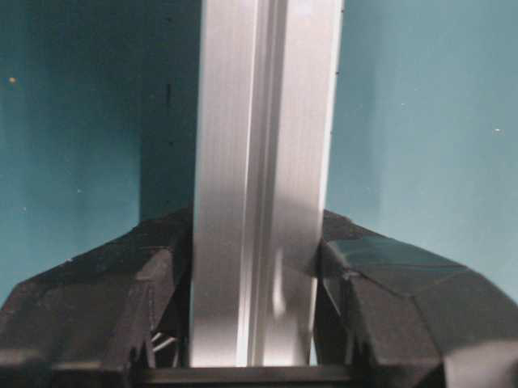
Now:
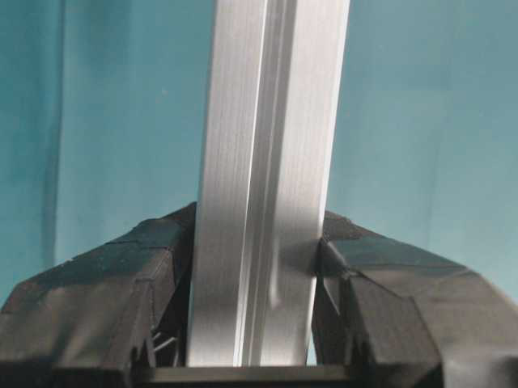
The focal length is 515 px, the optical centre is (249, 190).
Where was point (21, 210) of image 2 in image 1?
out of view
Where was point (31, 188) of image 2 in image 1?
out of view
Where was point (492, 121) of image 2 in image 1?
out of view
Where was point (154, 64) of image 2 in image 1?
out of view
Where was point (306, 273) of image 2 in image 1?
moved
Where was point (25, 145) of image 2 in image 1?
out of view
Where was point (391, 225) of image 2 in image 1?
out of view
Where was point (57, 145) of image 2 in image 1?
out of view
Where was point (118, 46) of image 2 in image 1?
out of view
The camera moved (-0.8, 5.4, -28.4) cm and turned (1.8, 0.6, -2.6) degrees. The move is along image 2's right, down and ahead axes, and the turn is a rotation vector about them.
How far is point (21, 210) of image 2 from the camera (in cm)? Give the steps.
Match in image 1: out of view, so can't triangulate
Depth ≈ 46.6 cm
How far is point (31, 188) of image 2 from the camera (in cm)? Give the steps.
Match in image 1: out of view, so can't triangulate
Depth ≈ 46.4 cm
